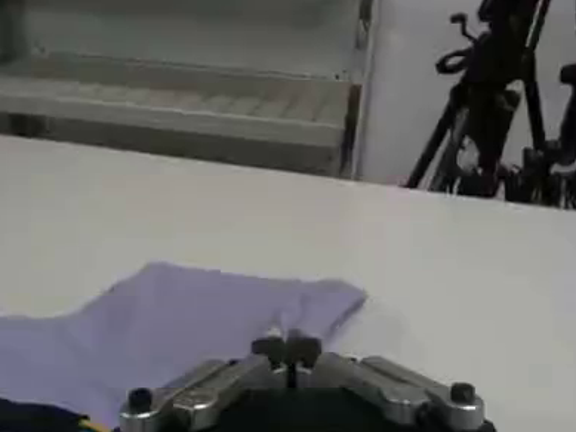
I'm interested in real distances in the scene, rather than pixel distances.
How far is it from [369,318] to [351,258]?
0.070m

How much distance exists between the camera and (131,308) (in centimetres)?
29.5

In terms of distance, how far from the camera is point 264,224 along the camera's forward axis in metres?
0.405

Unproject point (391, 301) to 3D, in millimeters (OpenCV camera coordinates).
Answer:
(67, 56, 320)

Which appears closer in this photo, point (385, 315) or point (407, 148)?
point (385, 315)

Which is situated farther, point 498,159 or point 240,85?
point 240,85

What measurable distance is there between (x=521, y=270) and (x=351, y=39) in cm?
90.4

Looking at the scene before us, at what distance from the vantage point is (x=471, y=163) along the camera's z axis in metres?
0.923

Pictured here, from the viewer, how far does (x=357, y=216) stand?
0.425 m

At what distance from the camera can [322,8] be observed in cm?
114.0

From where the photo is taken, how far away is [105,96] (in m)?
0.996

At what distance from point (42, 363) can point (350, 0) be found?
106.9 centimetres

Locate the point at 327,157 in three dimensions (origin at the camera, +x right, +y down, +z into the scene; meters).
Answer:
(0.098, -0.142, 1.224)

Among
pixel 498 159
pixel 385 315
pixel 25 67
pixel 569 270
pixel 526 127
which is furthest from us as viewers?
pixel 25 67

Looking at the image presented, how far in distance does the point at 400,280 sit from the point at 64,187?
310mm

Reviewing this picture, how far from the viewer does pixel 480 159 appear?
0.882 m

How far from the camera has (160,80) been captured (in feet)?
3.686
